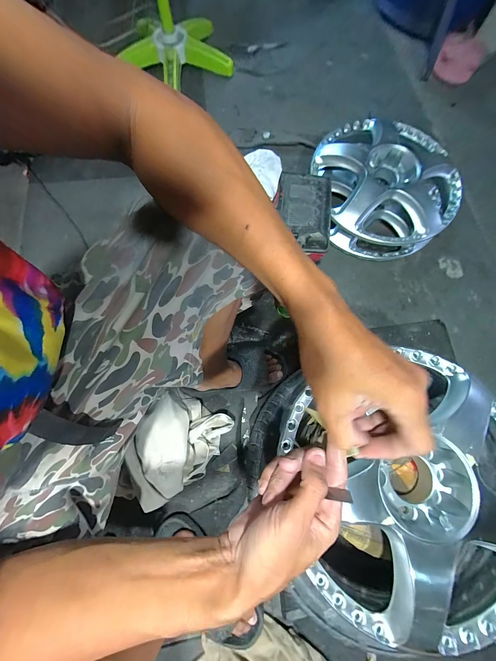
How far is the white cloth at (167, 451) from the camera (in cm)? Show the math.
Edges: (200, 400), (140, 507)
Actual size: about 28.1 cm
Size in the image = sqrt((200 - 140)^2 + (507 - 400)^2) = 123 px
Focal length: about 250 px
Depth = focal length * actual size / size in the image = 250 * 28.1 / 123 = 57.1 cm
